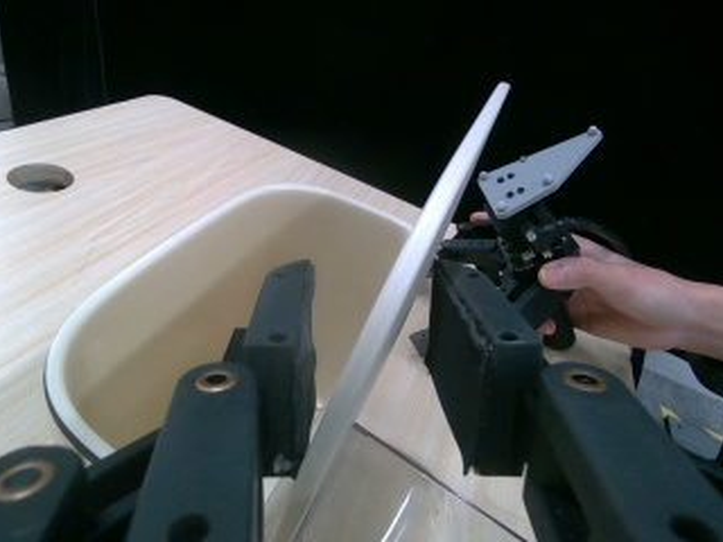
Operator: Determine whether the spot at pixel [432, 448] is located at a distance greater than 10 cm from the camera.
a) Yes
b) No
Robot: a
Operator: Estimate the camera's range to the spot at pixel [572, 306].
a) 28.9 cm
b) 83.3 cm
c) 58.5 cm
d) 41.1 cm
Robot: d
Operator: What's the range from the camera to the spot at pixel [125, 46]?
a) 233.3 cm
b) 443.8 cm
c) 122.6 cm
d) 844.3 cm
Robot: c
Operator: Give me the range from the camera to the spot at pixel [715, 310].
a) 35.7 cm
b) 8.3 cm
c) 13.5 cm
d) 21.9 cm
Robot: a
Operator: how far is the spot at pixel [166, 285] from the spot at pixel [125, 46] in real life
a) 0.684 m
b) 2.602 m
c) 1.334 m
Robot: c
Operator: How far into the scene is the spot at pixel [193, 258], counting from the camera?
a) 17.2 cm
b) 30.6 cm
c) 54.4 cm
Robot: a
